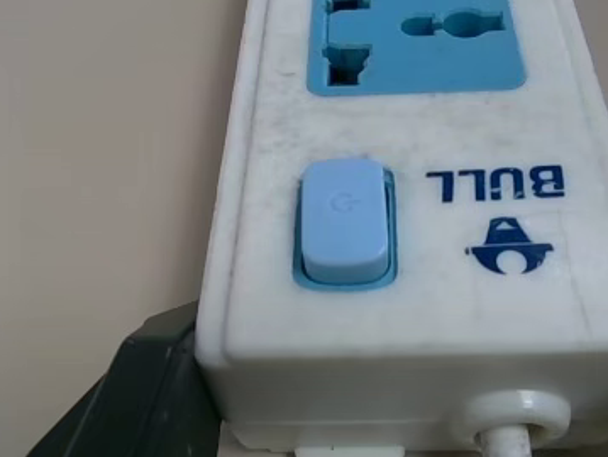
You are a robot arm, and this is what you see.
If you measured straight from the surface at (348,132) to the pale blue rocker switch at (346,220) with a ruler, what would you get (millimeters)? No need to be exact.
20
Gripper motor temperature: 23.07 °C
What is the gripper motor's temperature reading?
The gripper motor temperature reads 23.07 °C.
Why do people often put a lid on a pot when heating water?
A lid keeps the heat in, so the water boils sooner.
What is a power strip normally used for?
Plugging in several electrical devices
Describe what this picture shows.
A white power strip with blue sockets and a pale blue switch is seen upside down against a plain beige surface, with a dark object at the lower left.
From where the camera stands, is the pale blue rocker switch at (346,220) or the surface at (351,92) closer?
pale blue rocker switch at (346,220)
